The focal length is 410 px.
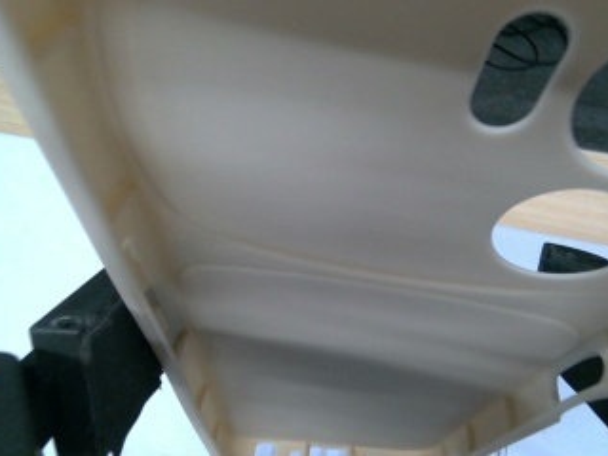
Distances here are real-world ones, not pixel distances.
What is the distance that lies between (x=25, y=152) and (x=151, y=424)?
0.26 metres

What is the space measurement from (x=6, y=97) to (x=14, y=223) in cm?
15.4

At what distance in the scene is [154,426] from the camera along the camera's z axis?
0.24m

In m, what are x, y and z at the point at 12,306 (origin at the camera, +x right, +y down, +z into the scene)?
(-0.200, 0.054, 0.287)

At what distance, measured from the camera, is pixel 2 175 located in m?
0.35

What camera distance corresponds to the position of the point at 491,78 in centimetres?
121.9

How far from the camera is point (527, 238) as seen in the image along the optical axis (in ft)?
0.90

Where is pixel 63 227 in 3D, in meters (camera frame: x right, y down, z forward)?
(-0.180, -0.001, 0.313)

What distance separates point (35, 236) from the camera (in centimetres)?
31.3

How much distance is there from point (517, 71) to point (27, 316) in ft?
4.45

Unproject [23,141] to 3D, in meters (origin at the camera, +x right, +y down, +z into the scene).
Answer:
(-0.245, -0.076, 0.365)

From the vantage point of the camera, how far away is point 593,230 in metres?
0.27

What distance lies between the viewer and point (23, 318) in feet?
0.92

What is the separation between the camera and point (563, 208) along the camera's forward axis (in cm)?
28.3

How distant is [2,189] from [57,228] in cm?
7.4

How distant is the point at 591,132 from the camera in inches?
42.70
